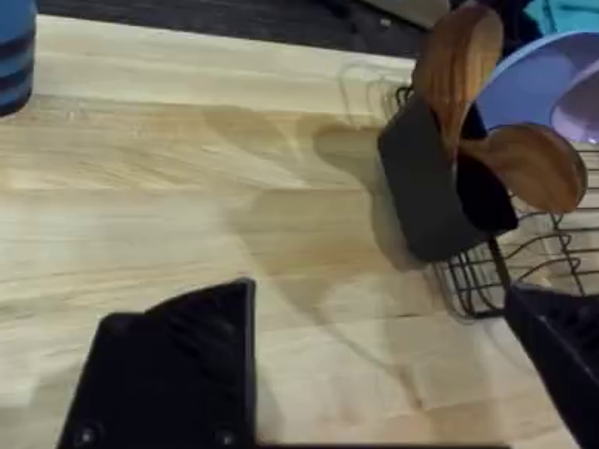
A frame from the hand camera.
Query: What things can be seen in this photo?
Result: There is a wooden surface, a wire rack with a dark holder, wooden utensils and plates, a blue striped object, and black gripper fingers.
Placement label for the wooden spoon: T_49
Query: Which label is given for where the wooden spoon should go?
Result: The wooden spoon should go to T_49.
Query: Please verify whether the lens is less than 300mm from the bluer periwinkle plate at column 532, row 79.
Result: No.
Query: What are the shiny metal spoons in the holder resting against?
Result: The spoons in the holder are not shiny metal; they look like brown wood.
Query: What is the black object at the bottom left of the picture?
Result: a gripper finger
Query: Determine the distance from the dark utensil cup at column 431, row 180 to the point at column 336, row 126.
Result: 155mm
